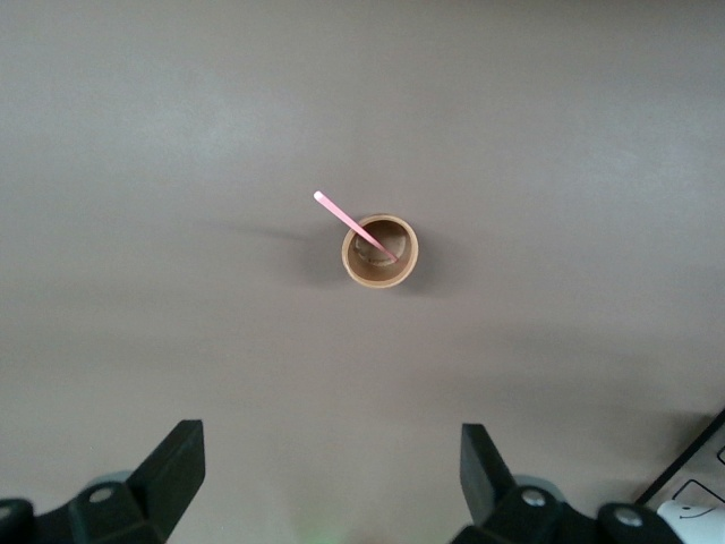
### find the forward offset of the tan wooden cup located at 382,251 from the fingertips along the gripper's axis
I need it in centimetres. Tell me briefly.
About 37.8 cm along the axis.

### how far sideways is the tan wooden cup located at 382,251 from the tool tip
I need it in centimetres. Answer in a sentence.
I'd say 3.5 cm to the right.

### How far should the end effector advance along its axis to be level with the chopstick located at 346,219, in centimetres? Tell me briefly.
Approx. 27.6 cm.

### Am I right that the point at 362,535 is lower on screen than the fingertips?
Yes.

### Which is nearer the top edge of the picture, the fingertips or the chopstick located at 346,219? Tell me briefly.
The chopstick located at 346,219 is closer to the top edge than the fingertips.

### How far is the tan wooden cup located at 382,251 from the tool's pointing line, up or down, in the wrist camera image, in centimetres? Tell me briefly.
4.4 cm up.

